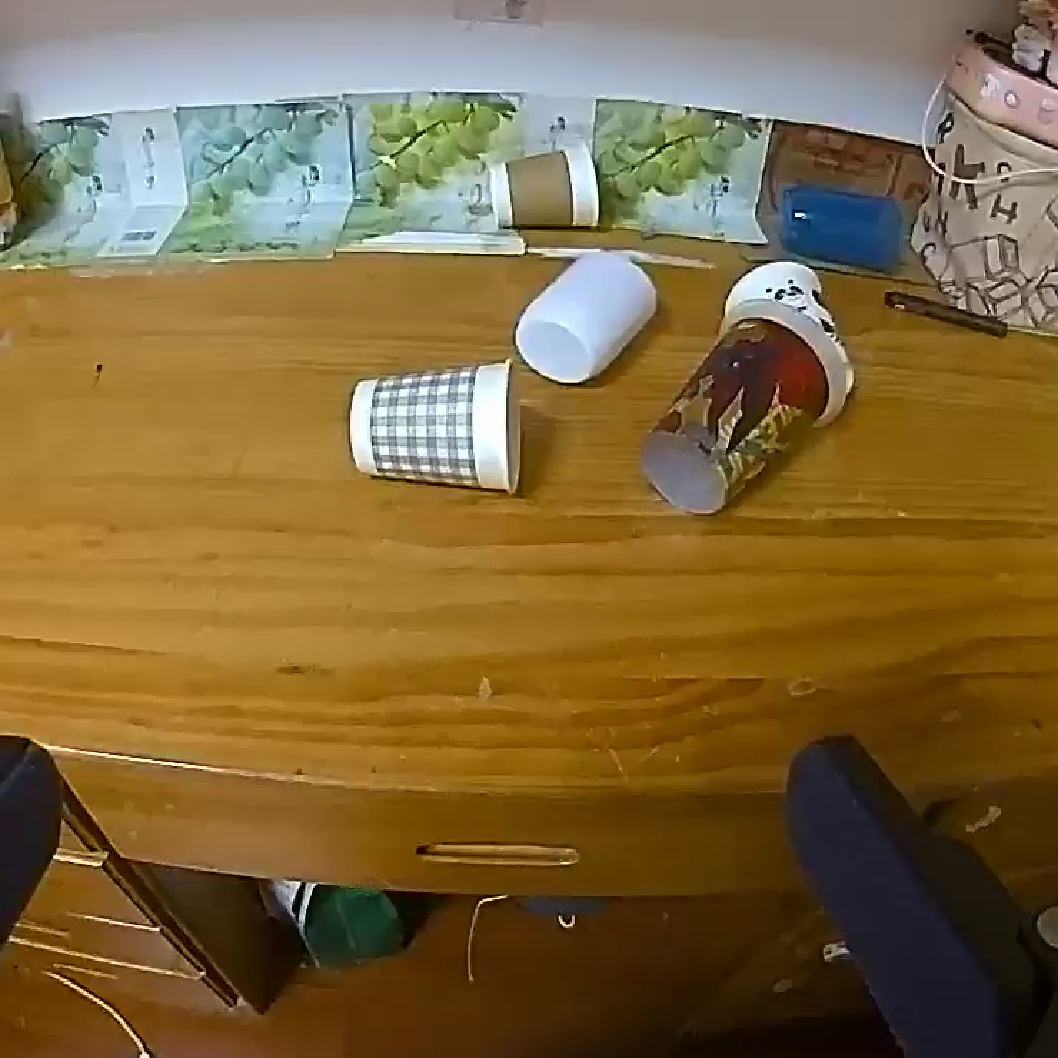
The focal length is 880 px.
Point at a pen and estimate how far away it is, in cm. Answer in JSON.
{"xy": [945, 312], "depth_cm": 60.9}
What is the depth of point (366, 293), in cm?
63.6
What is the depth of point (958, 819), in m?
0.382
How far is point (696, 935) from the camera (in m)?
0.949
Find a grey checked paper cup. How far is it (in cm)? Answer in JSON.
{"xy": [435, 429], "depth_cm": 44.6}
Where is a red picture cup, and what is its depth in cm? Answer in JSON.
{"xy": [742, 405], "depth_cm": 43.9}
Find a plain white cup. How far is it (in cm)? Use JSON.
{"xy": [588, 315], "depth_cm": 52.6}
